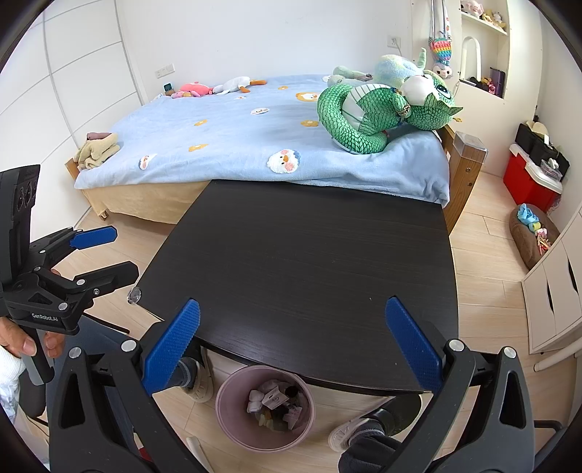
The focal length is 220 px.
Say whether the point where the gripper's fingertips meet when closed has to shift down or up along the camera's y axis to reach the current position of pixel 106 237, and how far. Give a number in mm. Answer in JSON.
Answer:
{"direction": "up", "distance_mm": 35}

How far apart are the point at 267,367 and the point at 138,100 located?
8.198ft

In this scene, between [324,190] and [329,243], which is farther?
[324,190]

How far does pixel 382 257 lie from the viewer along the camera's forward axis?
361mm

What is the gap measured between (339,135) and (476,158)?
31.7 centimetres

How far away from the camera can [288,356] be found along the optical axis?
10.83 inches

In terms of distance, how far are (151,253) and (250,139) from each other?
74.7 cm

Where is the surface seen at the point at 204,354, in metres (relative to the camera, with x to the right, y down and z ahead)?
(-0.282, 0.385, 0.617)

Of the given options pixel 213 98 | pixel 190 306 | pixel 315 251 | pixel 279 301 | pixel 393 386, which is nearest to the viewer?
pixel 190 306

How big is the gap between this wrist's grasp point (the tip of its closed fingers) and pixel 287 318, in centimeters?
20.2

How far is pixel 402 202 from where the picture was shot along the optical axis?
0.443 metres

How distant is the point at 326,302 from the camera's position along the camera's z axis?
1.056 feet

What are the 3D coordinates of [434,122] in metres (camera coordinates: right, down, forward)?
(0.356, -0.281, 0.416)

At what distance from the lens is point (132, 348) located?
0.200ft

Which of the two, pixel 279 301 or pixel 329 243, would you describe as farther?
pixel 329 243

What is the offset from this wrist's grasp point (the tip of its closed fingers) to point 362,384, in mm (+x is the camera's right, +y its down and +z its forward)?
(92, 158, 105)

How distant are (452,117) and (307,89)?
882 mm

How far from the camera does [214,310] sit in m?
0.332

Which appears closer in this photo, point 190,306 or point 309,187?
point 190,306

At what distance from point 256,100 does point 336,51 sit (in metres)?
0.636

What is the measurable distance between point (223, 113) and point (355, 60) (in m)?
0.881

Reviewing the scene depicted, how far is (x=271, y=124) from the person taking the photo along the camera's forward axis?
73.8cm

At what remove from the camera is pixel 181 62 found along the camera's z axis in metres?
1.268

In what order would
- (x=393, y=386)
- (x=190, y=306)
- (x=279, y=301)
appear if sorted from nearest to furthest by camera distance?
(x=190, y=306)
(x=393, y=386)
(x=279, y=301)

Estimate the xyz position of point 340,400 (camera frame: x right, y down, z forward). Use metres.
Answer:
(0.141, 0.468, 0.500)

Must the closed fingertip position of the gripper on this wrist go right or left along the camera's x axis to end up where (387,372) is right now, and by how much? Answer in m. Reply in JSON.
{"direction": "right", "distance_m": 0.129}

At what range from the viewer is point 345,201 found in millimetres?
464
